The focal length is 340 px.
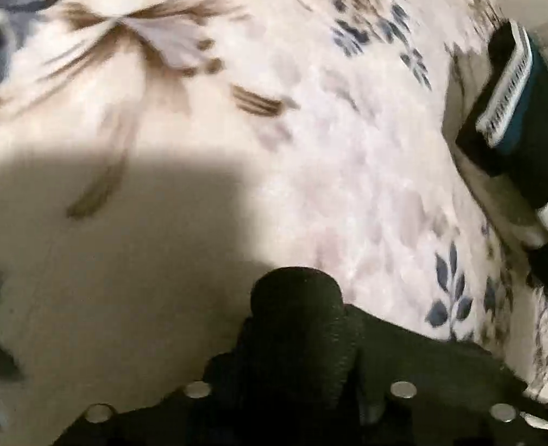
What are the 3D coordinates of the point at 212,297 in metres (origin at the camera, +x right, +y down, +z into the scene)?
(-0.022, 0.026, 0.114)

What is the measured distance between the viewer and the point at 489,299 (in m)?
0.255

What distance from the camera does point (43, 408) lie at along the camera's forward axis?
73mm

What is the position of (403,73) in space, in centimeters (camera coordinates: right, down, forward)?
(10.2, -12.1, 23.4)

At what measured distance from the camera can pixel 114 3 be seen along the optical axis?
4.39 inches

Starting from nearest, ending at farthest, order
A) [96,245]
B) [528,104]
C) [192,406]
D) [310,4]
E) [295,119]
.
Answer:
[192,406] → [96,245] → [295,119] → [310,4] → [528,104]

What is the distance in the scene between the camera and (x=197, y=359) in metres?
0.106

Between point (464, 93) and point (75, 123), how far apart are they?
38.7 centimetres

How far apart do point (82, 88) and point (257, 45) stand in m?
0.088

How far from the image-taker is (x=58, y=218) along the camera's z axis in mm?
90

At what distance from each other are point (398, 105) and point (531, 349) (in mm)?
395

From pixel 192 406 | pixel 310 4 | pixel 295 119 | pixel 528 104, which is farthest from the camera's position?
pixel 528 104

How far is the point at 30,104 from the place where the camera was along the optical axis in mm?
89

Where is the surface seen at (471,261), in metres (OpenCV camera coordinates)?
(0.165, 0.031, 0.243)

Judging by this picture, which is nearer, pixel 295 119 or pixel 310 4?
pixel 295 119

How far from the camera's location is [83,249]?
93 millimetres

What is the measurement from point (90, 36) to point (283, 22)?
0.349ft

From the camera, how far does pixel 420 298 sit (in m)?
0.187

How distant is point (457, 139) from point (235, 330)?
9.49 inches

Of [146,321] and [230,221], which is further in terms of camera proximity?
[230,221]

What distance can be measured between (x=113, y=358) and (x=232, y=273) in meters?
0.053

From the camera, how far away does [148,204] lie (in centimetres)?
10.8

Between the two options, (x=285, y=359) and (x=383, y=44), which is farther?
(x=383, y=44)
